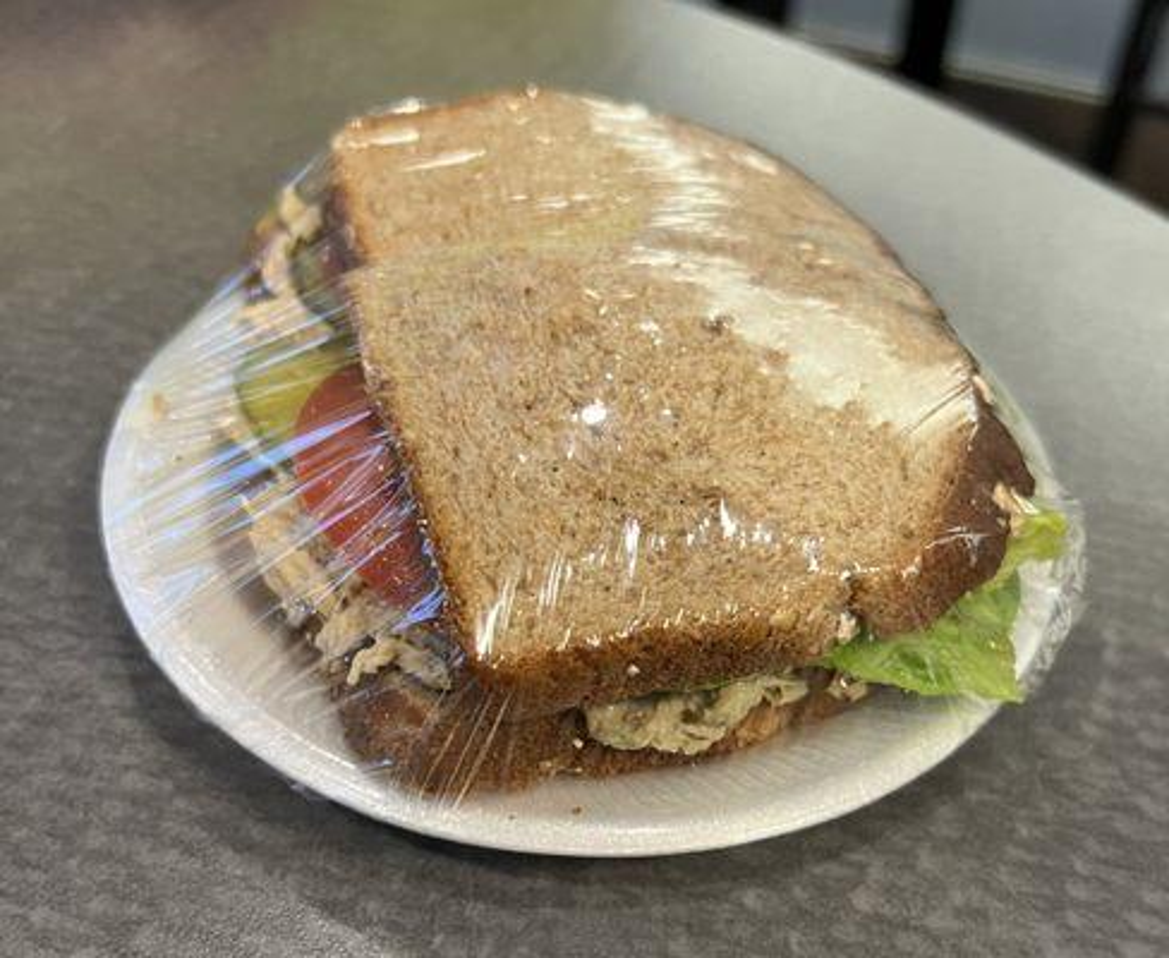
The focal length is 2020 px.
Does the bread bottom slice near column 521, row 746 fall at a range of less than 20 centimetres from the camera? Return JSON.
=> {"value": false}
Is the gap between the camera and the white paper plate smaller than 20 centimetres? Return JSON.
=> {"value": false}
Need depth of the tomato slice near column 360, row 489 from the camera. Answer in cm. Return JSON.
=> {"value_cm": 34.8}
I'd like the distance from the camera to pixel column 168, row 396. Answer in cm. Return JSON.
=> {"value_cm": 39.3}
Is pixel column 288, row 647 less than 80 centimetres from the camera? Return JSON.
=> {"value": true}
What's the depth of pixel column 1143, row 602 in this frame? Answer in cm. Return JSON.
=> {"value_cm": 40.3}
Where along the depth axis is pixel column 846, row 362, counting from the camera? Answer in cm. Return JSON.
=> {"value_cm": 36.4}
